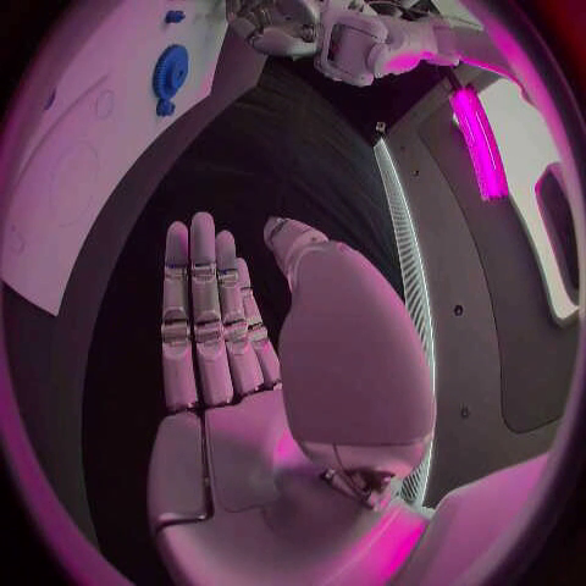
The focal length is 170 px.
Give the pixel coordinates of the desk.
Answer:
(243, 160)

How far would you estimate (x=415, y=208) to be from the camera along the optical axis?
1250 millimetres

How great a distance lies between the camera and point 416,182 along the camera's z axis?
126.9 cm

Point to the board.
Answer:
[73,160]

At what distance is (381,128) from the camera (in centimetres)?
185.5

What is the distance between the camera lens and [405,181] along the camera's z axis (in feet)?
4.620

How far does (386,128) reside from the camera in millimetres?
1840
